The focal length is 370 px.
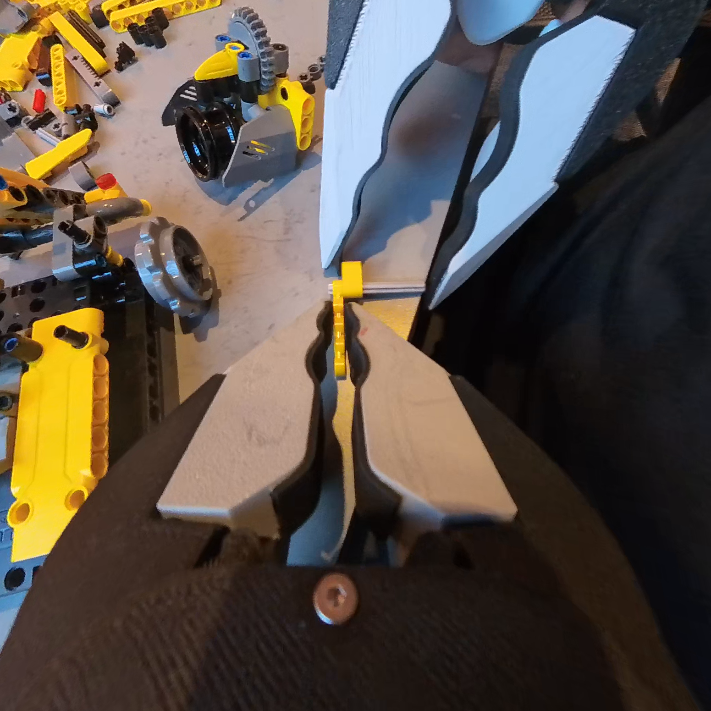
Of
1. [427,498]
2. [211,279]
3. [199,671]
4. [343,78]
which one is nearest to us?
[199,671]

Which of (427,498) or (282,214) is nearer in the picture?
(427,498)

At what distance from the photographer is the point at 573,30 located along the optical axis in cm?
10.2

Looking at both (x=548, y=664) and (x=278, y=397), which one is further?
(x=278, y=397)

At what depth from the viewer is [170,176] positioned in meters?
0.184

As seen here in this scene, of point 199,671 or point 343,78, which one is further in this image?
point 343,78

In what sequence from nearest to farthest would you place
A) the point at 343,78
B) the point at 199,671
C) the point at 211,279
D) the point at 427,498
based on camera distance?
the point at 199,671, the point at 427,498, the point at 343,78, the point at 211,279

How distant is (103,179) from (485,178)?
155 millimetres

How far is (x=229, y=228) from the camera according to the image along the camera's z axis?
0.564 feet

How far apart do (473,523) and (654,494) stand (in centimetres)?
7.4

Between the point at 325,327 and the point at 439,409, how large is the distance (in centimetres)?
4.9

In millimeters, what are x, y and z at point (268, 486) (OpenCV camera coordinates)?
(-16, 24, 69)

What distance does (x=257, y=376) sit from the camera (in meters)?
0.094

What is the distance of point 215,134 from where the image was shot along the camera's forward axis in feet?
0.502

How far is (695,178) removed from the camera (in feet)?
0.376

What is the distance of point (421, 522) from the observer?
67mm

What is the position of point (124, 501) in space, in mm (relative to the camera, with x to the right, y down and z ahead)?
(-41, 26, 65)

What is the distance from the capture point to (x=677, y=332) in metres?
0.109

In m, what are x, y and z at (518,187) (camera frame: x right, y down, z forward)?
(0.054, -0.057, 0.125)

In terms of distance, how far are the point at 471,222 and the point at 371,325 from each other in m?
0.058

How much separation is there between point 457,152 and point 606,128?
72mm

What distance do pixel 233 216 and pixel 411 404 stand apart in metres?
0.138

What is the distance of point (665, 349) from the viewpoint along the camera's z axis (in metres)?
0.111
